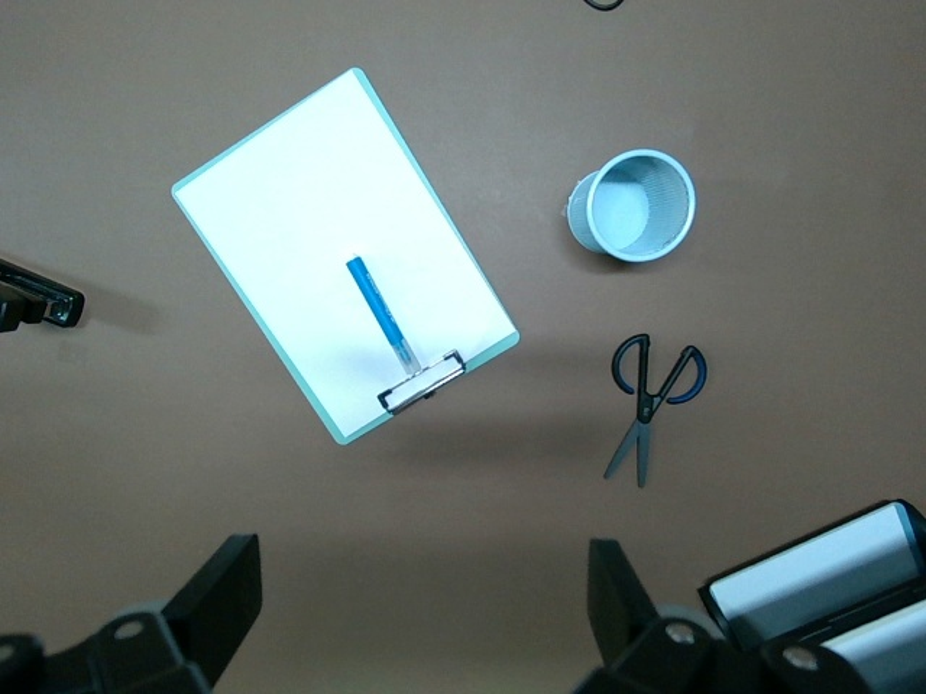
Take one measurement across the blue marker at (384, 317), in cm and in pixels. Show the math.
Actual size ≈ 13.0 cm
Edges: (352, 259), (415, 372)
Size in the image = √((415 − 352)² + (372 − 259)²) = 129 px
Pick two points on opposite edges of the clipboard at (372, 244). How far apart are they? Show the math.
Actual size ≈ 21.9 cm
Edges: (256, 320), (438, 202)
Size in the image = √((438 − 256)² + (320 − 202)²) = 217 px
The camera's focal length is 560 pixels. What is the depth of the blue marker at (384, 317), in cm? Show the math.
Distance = focal length × actual size ÷ size in the image = 560 × 13.0 ÷ 129 = 56.4 cm
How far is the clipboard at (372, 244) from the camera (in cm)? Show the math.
Distance = focal length × actual size ÷ size in the image = 560 × 21.9 ÷ 217 = 56.5 cm
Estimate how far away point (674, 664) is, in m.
0.097
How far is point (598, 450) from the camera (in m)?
0.592
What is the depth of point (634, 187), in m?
0.540
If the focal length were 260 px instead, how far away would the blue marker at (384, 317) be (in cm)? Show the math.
Distance = focal length × actual size ÷ size in the image = 260 × 13.0 ÷ 129 = 26.2 cm
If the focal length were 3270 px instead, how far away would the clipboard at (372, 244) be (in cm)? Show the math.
Distance = focal length × actual size ÷ size in the image = 3270 × 21.9 ÷ 217 = 330.0 cm
